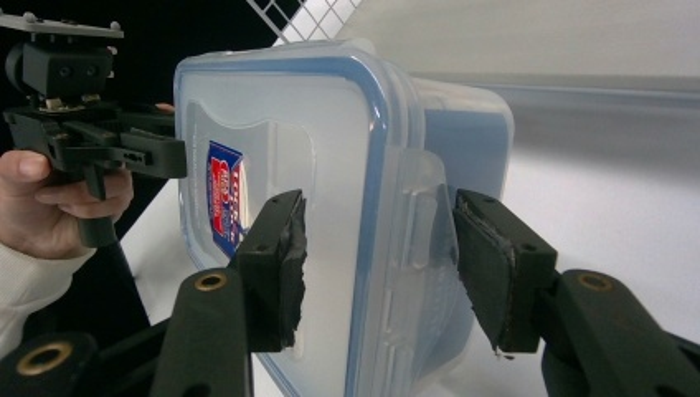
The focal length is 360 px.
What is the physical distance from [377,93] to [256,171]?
0.307 ft

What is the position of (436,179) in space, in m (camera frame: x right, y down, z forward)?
(0.021, -0.004, 0.087)

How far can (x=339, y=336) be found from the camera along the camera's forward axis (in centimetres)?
9.6

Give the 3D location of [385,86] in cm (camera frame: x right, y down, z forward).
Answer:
(0.8, -2.4, 7.9)

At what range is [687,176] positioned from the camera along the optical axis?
0.150m

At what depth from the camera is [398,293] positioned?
0.088 metres

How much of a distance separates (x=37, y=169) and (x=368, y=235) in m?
0.256

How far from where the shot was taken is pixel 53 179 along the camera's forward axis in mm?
261

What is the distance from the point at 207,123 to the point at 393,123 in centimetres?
16.0

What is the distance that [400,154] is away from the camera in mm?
79

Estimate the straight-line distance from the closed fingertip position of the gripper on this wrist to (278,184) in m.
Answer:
0.045

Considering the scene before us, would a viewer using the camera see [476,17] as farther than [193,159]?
Yes

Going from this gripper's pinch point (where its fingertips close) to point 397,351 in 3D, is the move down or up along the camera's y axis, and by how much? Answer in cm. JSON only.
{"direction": "down", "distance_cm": 3.3}

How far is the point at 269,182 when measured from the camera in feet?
0.478

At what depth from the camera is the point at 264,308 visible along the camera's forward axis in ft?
0.221

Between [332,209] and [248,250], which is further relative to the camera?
[332,209]

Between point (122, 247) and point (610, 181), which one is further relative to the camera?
point (122, 247)

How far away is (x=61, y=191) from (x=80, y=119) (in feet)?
0.186

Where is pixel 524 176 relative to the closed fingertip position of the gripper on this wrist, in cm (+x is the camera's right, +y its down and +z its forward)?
(8.6, -1.8, 8.2)

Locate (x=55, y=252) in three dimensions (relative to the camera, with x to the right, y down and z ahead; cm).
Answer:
(-24.9, 4.6, 30.2)

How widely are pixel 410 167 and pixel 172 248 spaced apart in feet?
1.260

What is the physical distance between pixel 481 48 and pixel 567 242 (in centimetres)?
14.2

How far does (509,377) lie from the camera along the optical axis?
15.3 centimetres

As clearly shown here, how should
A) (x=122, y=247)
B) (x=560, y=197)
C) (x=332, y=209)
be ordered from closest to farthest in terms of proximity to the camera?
1. (x=332, y=209)
2. (x=560, y=197)
3. (x=122, y=247)

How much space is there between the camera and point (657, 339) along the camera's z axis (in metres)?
0.050

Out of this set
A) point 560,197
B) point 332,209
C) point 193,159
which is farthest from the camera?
point 193,159

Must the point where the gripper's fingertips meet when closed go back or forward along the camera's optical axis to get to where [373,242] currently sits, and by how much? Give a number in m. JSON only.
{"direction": "back", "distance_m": 0.030}
